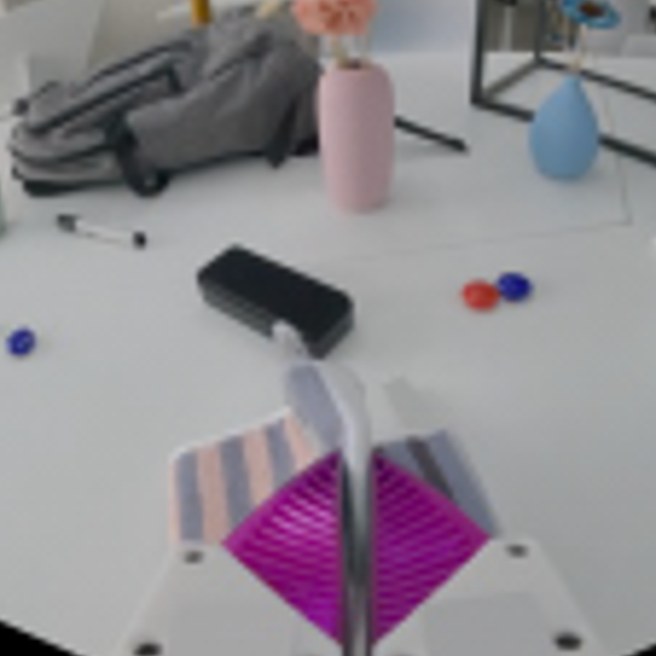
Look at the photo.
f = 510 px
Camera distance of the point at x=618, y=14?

0.393 metres.

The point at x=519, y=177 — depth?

0.560 metres.

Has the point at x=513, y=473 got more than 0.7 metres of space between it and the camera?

No.

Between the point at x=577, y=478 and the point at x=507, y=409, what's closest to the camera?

The point at x=577, y=478.

